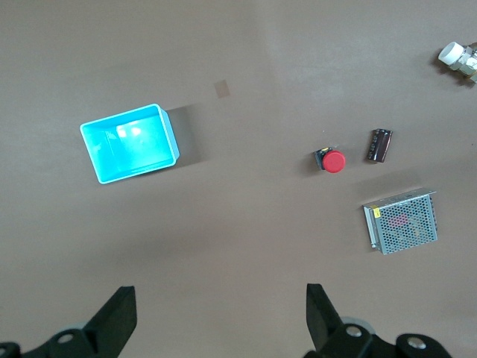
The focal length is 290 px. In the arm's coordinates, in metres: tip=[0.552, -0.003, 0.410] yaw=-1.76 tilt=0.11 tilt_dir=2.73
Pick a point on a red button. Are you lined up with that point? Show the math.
Red button: pixel (333, 159)
Going straight down, the gripper lands at: (240, 172)
Offset right in the image: about 0.165 m
Offset up in the image: about 0.031 m
Image right, in the arm's axes = (cos(yaw), sin(yaw)) = (cos(-1.76), sin(-1.76)) = (-0.188, -0.982)
Image up, in the arm's axes = (-sin(yaw), cos(yaw)) = (0.982, -0.188)
Move = offset right * image right + offset up * image up = 0.165 * (-0.188, -0.982) + 0.031 * (0.982, -0.188) = (-0.001, -0.168) m
Target = tip + move = (0.552, -0.003) + (-0.001, -0.168) = (0.551, -0.171) m
Distance to move = sqrt((-0.001)^2 + (-0.168)^2) = 0.168 m
Lined up (within 0.02 m)? 0.168 >= 0.02, so no
